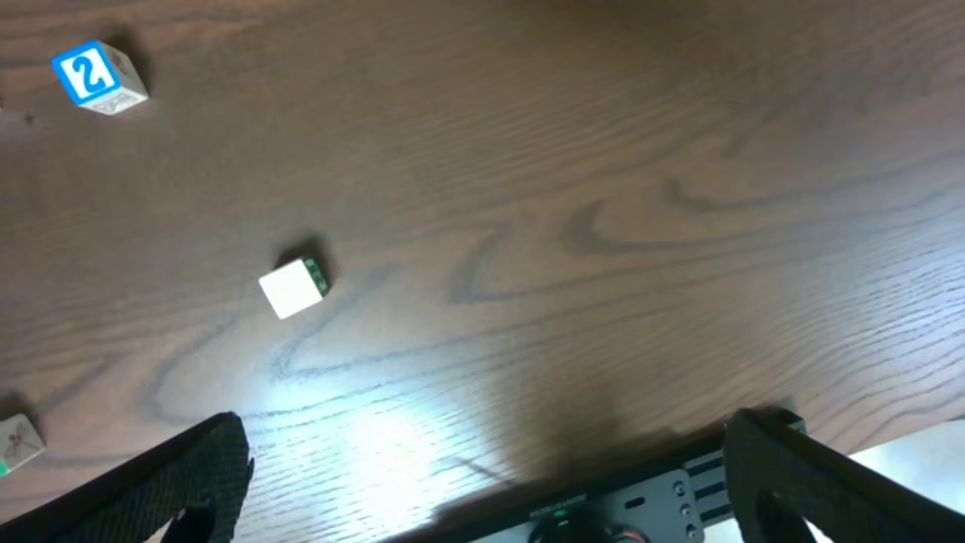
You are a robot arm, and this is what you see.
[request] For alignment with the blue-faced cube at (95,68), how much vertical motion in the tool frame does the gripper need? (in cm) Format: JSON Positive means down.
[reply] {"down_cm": -6.0}
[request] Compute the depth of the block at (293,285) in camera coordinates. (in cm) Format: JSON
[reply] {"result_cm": 31.2}
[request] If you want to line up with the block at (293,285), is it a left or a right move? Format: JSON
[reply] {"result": "left"}
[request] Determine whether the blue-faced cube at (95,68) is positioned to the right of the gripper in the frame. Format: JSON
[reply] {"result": false}
